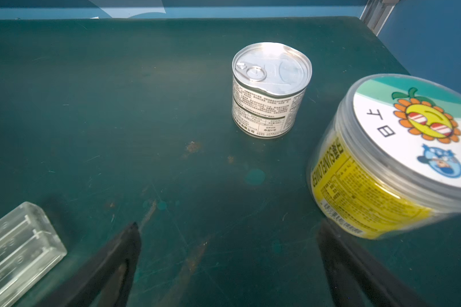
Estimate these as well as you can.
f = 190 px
Carrying the silver can near (x=271, y=68) to the yellow can near (x=402, y=168) means a horizontal move to the right in the frame.
Toward the yellow can near (x=402, y=168), the silver can near (x=271, y=68) must move in the image in this vertical direction: down.
the depth move for the yellow can near (x=402, y=168) to reach the silver can near (x=271, y=68), relative to the camera, is farther
